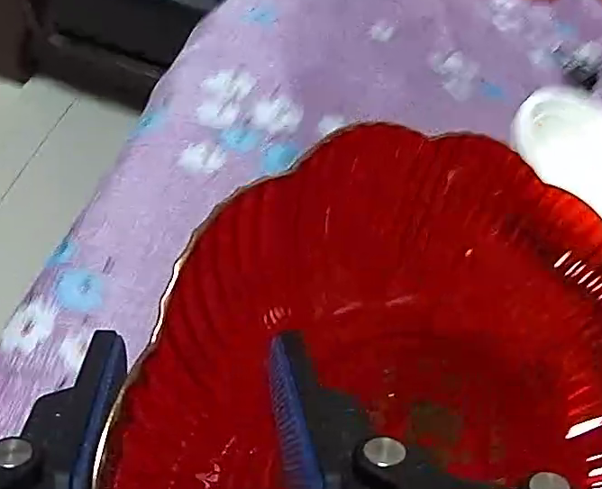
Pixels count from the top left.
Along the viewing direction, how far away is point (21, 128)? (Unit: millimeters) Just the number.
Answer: 1175
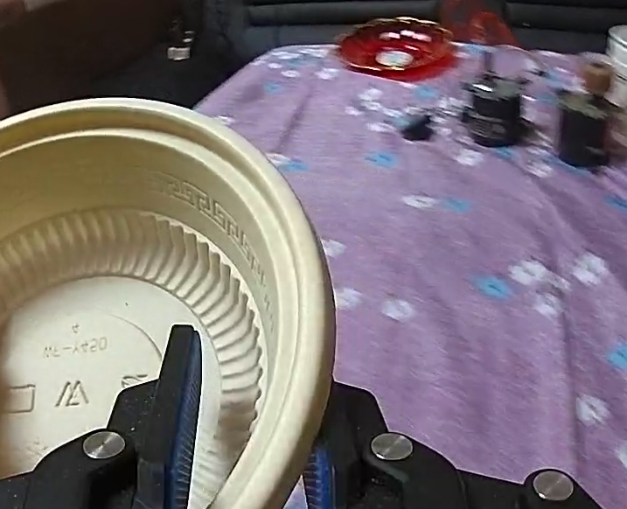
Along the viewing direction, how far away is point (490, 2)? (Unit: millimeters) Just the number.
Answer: 1346
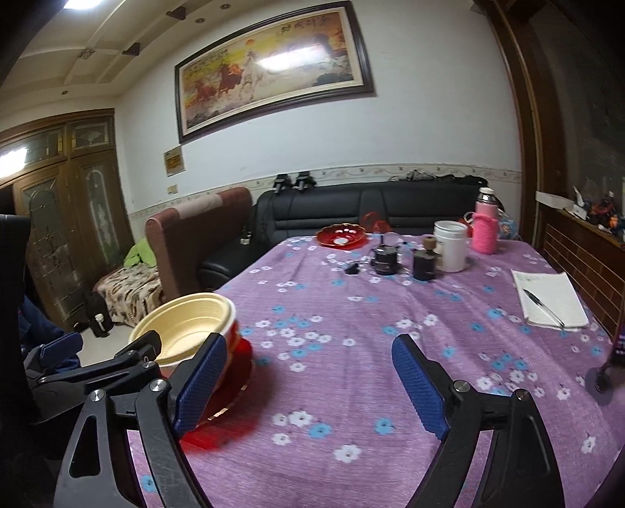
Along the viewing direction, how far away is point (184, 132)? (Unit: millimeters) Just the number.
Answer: 1940
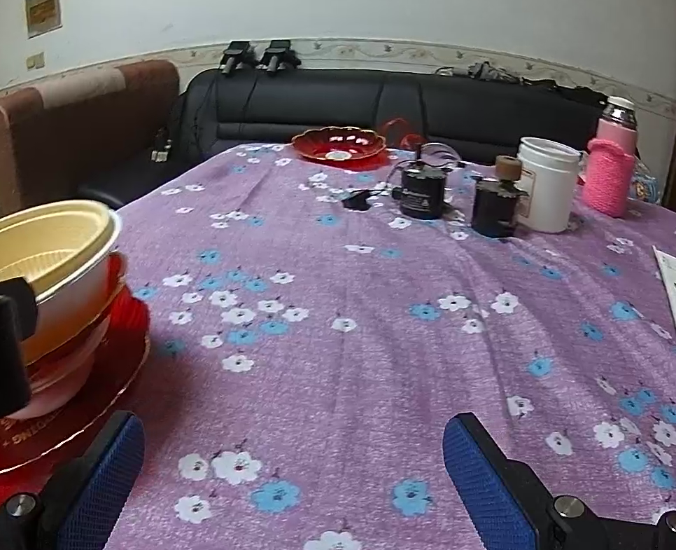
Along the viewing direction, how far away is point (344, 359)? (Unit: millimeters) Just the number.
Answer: 300
